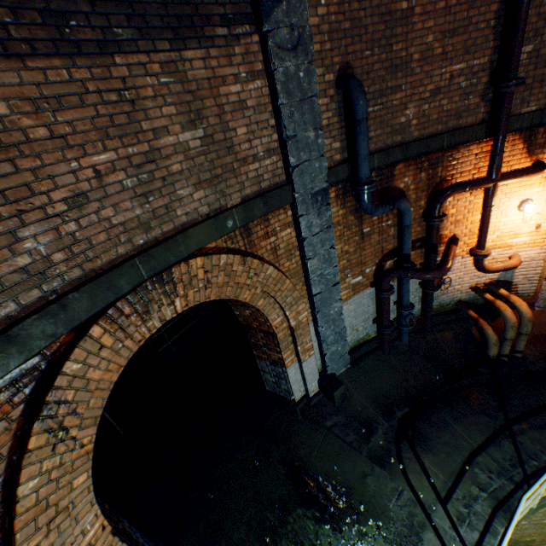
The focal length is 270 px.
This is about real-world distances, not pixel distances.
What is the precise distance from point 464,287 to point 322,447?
16.3 feet

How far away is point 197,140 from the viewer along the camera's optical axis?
319cm

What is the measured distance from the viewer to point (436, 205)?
204 inches

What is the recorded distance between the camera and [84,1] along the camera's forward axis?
2258mm

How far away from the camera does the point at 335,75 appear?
13.1 feet

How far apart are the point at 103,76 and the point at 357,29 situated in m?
3.48

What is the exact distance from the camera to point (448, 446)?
5035mm

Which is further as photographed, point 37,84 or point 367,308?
point 367,308

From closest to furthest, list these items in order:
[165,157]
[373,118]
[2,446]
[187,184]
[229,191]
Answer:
[2,446], [165,157], [187,184], [229,191], [373,118]

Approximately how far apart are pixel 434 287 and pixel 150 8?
656cm

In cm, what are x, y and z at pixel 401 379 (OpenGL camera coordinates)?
(292, -242, -621)

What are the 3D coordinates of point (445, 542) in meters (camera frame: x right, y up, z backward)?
(2.56, -3.99, -4.04)

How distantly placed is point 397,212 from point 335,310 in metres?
2.32

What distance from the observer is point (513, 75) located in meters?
4.21

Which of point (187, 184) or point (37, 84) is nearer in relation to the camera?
point (37, 84)

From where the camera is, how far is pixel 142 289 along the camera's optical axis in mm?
2863

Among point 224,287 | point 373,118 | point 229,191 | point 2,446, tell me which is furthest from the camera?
point 373,118

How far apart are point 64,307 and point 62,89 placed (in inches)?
71.3

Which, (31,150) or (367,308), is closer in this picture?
(31,150)

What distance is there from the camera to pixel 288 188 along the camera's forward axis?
4098 millimetres

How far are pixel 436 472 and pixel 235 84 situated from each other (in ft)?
22.3

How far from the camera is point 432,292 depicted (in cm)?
606

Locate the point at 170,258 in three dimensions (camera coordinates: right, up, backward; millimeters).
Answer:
(-1170, 170, -3107)
